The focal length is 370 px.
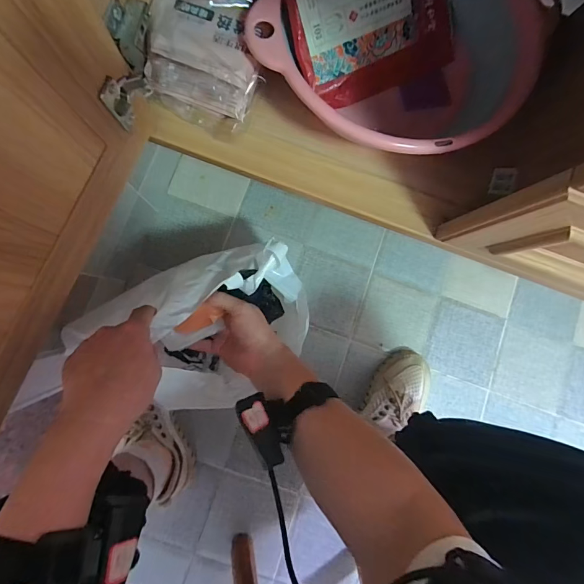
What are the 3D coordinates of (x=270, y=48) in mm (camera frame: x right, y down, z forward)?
(-20, -226, 316)

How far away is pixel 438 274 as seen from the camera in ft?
2.528

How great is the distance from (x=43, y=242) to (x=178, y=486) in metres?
0.474

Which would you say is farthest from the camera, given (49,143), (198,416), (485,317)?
(485,317)

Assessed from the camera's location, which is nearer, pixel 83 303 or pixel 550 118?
pixel 550 118

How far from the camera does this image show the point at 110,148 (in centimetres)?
32.7

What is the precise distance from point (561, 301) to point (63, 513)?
2.961ft

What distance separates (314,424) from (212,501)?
443mm

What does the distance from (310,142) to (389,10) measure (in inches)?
6.10

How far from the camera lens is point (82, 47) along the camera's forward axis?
0.236 metres

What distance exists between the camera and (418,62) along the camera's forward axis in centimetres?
41.0

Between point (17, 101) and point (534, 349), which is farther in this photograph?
point (534, 349)

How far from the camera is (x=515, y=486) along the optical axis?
0.449m

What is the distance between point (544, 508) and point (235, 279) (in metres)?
0.420

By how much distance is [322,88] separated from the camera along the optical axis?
15.22 inches

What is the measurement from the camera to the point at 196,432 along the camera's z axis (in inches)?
27.82

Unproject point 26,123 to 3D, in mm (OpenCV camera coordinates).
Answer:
(-174, -112, 224)

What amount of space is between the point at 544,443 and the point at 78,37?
574mm

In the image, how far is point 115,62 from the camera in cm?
27.7

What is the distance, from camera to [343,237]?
756 mm

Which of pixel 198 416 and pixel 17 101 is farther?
pixel 198 416

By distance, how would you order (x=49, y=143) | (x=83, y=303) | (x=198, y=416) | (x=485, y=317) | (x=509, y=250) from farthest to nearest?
1. (x=485, y=317)
2. (x=198, y=416)
3. (x=83, y=303)
4. (x=509, y=250)
5. (x=49, y=143)

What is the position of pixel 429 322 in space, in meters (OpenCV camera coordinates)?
(0.281, 0.055, 0.774)
